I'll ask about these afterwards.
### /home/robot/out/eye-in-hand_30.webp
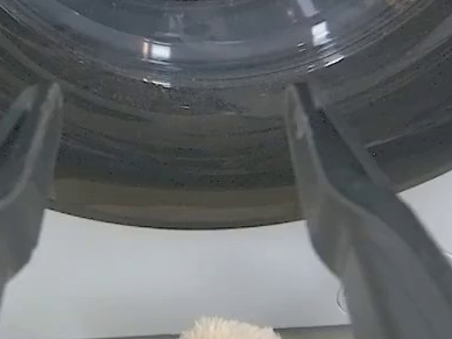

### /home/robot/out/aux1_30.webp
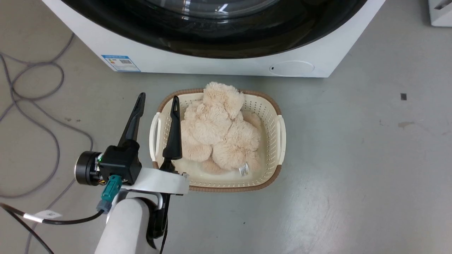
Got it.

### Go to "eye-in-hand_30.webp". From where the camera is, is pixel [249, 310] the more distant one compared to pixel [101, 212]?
Yes

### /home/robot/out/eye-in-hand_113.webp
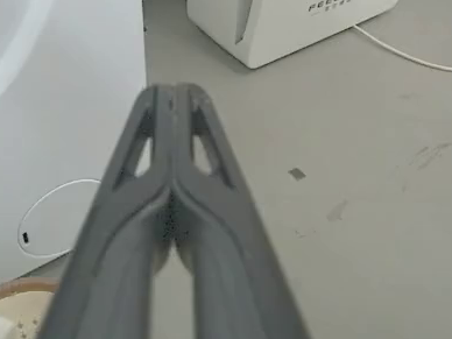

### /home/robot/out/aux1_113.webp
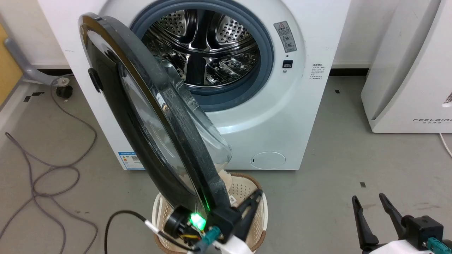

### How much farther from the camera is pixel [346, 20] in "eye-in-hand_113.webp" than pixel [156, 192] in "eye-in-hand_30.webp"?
67.2 centimeters

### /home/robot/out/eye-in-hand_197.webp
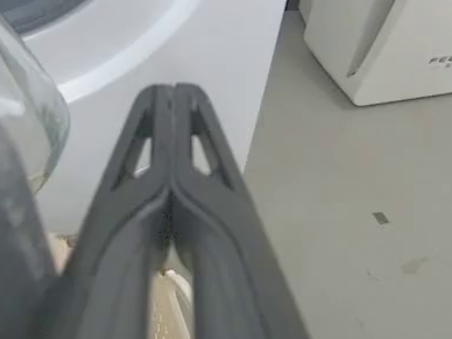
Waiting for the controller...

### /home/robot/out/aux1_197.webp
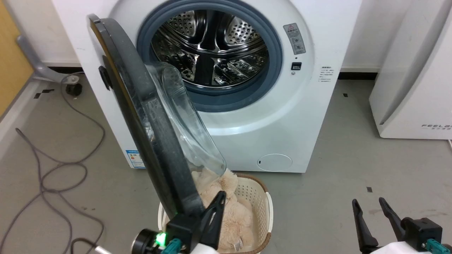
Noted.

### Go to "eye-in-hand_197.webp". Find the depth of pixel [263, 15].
Around 54.6 centimeters

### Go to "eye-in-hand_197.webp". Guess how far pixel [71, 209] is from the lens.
Around 63.3 centimeters

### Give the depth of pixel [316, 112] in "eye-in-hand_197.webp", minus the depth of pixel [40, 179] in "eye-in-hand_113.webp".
39.6 centimeters

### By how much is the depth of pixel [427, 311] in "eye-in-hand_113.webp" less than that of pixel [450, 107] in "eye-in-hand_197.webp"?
34.6 centimeters

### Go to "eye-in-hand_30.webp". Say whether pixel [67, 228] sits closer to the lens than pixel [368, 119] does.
No

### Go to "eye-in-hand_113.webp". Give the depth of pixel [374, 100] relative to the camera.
Around 94.2 centimeters

